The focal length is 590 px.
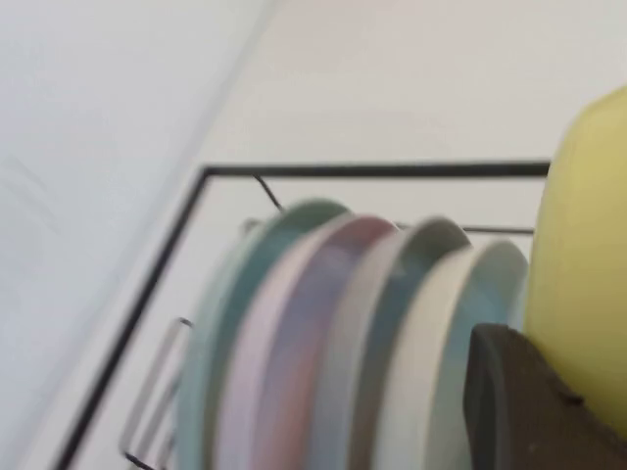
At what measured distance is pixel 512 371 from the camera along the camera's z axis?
9.2 cm

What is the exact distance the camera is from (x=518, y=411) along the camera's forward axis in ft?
0.261

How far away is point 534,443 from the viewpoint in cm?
7.1

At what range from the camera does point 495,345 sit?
0.102 meters

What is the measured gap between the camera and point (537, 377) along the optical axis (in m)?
0.091

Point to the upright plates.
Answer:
(344, 343)
